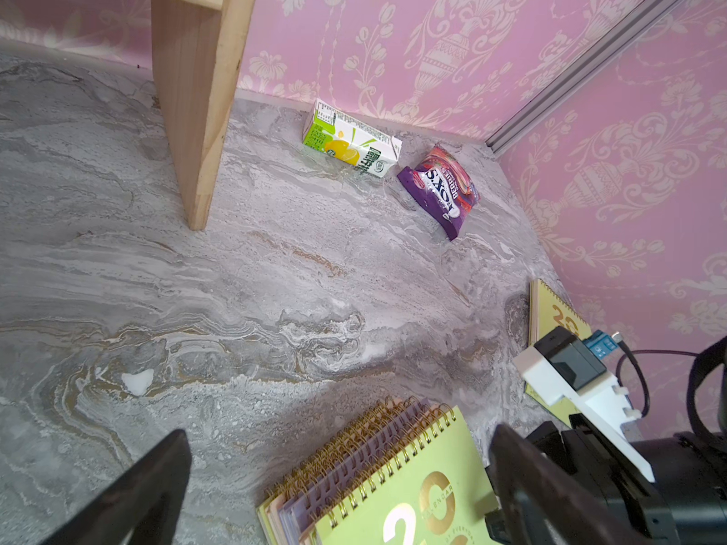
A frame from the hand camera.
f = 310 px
farther from camera (pixel (417, 510) vs pixel (216, 213)): Pixel (216, 213)
pixel (370, 318) distance from lens: 37 centimeters
farther of pixel (442, 372) and pixel (176, 440): Pixel (442, 372)
pixel (370, 318)–pixel (176, 440) distance: 29 centimeters
pixel (324, 307) depth value: 34 centimeters
